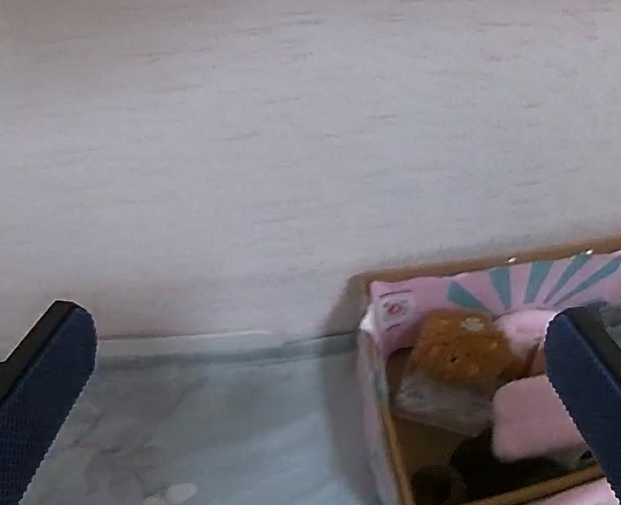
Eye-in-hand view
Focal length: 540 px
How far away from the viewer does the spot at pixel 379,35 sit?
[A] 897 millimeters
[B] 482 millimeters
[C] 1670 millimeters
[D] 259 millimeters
[D]
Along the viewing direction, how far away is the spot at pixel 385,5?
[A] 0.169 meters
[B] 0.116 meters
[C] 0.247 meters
[C]
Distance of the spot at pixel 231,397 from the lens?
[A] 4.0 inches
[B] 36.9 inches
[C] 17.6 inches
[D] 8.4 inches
[C]
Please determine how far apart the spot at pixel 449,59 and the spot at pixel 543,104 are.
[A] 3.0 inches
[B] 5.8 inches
[A]
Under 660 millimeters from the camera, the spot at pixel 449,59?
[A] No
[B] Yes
[B]
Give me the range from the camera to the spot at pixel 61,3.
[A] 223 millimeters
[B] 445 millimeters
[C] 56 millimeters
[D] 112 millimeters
[A]
